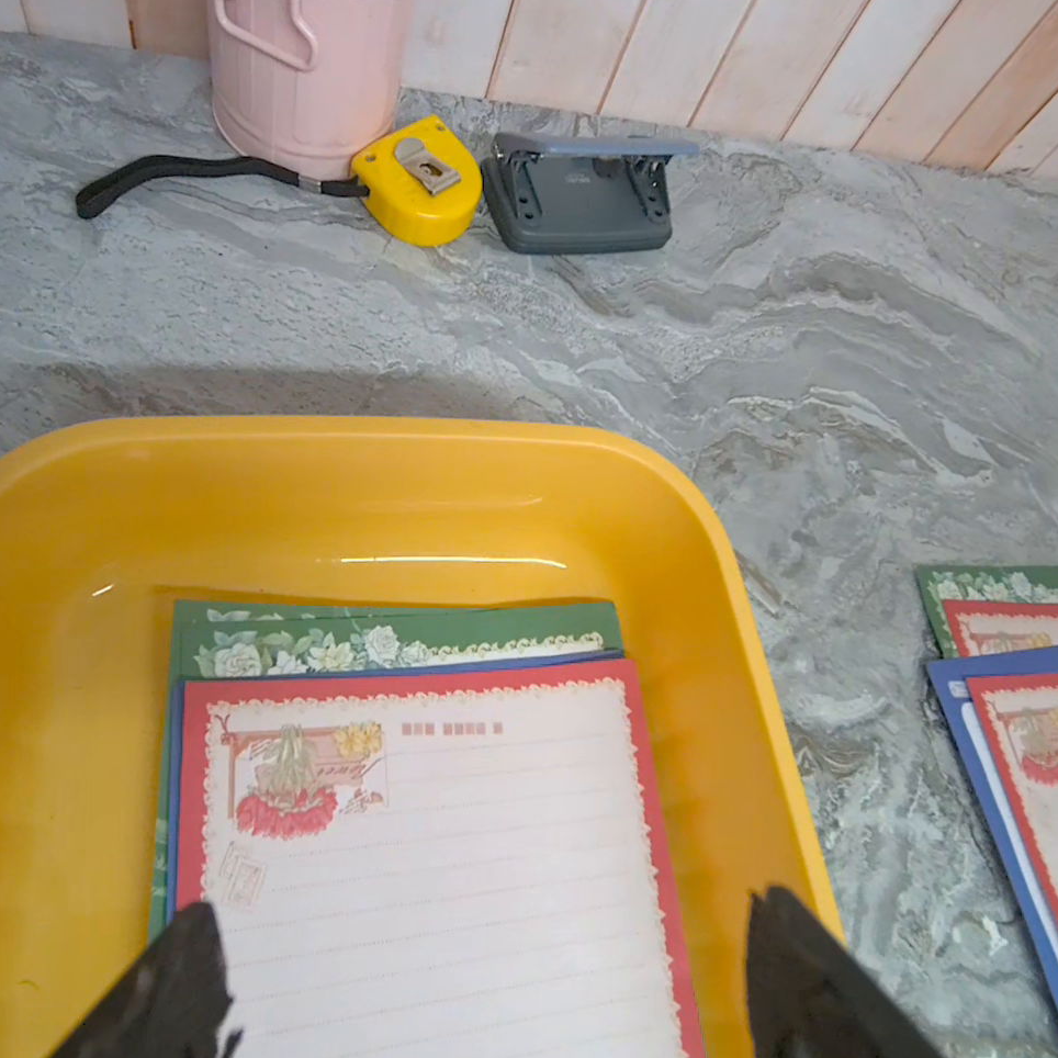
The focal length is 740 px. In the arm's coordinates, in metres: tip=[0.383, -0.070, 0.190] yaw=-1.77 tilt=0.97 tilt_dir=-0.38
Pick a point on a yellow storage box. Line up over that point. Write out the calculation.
Yellow storage box: pixel (25, 742)
Where the gripper would land: (353, 919)
Offset right in the image ≈ -0.105 m
Offset up in the image ≈ 0.045 m
Image right, in the arm's axes = (cos(yaw), sin(yaw)) = (cos(-1.77), sin(-1.77)) = (-0.198, -0.980)
Image up, in the arm's axes = (-sin(yaw), cos(yaw)) = (0.980, -0.198)
Move = offset right × image right + offset up × image up = -0.105 × (-0.198, -0.980) + 0.045 × (0.980, -0.198) = (0.065, 0.094) m
Goal = tip + move = (0.383, -0.070) + (0.065, 0.094) = (0.448, 0.024) m
Distance to move = √(0.065² + 0.094²) = 0.114 m
Lined up already (within 0.02 m)? 0.114 ≥ 0.02, so no
